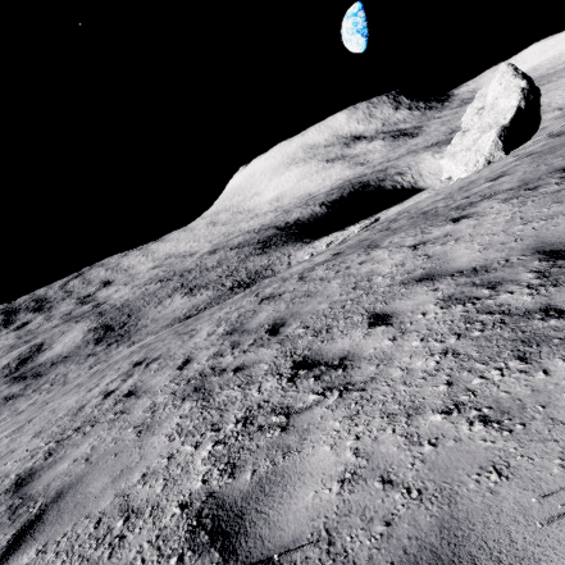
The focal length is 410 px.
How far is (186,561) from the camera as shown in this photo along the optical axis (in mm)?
2280

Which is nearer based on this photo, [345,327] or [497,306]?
[497,306]

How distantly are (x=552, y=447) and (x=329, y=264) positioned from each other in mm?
8655

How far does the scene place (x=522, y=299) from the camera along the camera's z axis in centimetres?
353

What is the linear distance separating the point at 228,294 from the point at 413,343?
65.9 meters

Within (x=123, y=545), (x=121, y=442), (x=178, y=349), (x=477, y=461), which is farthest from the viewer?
(x=178, y=349)

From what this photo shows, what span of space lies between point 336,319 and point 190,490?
3105mm

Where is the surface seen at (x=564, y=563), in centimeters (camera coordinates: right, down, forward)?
(102, 102, 135)

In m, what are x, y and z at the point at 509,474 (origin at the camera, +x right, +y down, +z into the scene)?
(1.08, 0.92, 1.83)

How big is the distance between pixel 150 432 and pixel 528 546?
4211mm

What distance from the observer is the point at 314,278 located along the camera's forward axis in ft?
31.7

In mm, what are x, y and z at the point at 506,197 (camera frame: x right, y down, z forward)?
(4073, -1496, 7460)

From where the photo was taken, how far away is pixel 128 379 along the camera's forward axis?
8.60 metres

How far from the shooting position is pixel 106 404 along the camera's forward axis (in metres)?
7.21

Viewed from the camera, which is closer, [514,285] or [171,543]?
[171,543]

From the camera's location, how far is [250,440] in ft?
11.1

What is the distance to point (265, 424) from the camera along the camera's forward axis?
11.5 ft

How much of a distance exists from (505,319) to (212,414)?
9.96 feet

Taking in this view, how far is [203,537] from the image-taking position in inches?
95.4

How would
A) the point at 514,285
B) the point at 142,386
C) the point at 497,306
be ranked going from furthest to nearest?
the point at 142,386, the point at 514,285, the point at 497,306

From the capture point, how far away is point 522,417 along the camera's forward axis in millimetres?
2152

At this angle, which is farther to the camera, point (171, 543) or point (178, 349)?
point (178, 349)

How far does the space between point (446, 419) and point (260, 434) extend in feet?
5.22
